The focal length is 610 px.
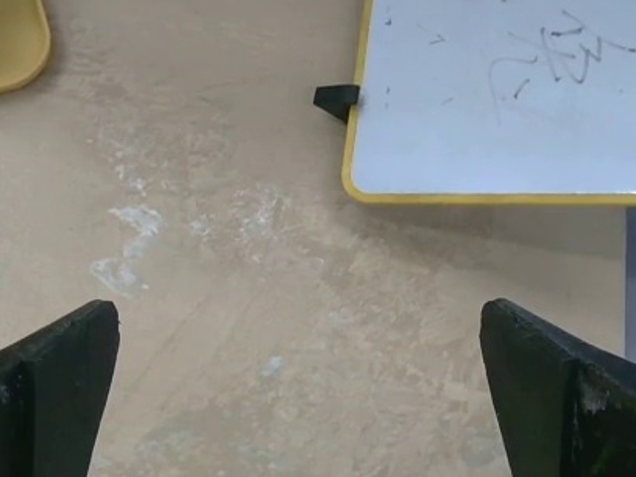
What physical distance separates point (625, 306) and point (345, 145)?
0.863 feet

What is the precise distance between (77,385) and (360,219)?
1.026 ft

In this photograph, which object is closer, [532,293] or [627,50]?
[627,50]

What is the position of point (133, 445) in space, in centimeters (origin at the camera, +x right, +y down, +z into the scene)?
(-11.0, 12.2, 35.7)

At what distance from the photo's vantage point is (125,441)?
35.6 cm

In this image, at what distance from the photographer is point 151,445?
359mm

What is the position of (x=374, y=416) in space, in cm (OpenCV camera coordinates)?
(3.6, 11.4, 39.1)

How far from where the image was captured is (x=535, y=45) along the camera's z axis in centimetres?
37.7

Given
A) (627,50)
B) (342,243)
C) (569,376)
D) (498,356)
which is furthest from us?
(342,243)

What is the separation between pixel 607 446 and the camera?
89 mm

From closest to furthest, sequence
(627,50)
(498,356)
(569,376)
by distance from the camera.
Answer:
(569,376) → (498,356) → (627,50)

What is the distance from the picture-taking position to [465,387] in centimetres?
40.9

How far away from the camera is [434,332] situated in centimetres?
41.3

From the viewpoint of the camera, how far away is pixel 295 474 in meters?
0.373

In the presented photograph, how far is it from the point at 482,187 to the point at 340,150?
110 millimetres

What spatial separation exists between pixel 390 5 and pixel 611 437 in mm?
386

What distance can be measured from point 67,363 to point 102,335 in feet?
0.066

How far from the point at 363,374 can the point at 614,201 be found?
0.181 m

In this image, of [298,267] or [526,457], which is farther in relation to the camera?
[298,267]

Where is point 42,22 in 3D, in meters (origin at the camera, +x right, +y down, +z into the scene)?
(-0.181, -0.142, 0.396)

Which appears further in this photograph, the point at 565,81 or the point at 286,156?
the point at 286,156

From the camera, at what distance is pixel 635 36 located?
355 millimetres

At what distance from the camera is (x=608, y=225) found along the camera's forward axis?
1.522 feet
